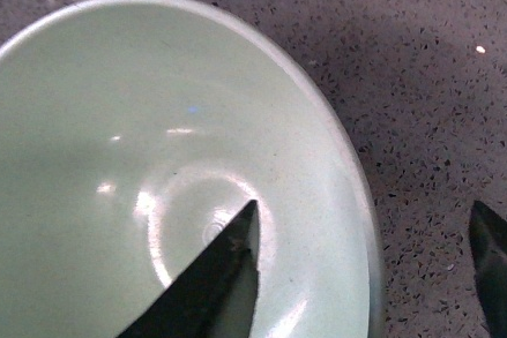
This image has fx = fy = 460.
the round pale mint-green matte bowl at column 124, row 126 left/right of gripper	left
fingertip approach offset of the round pale mint-green matte bowl	0.064 m
